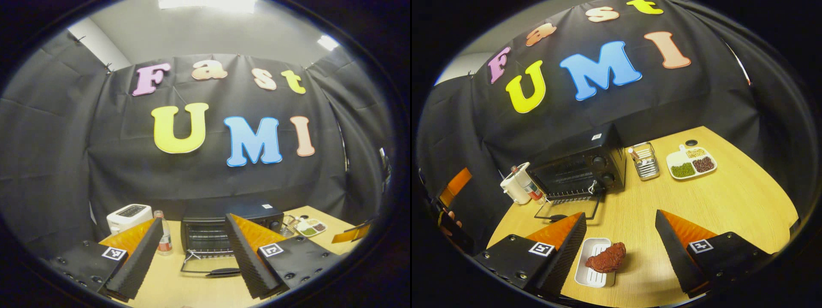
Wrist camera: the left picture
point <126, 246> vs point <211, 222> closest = point <126, 246>
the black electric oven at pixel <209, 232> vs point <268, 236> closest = point <268, 236>
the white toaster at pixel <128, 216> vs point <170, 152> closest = white toaster at pixel <128, 216>
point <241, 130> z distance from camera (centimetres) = 79.0
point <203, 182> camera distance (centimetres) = 75.1
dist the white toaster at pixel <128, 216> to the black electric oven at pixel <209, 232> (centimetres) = 33.2
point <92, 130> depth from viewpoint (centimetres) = 72.6
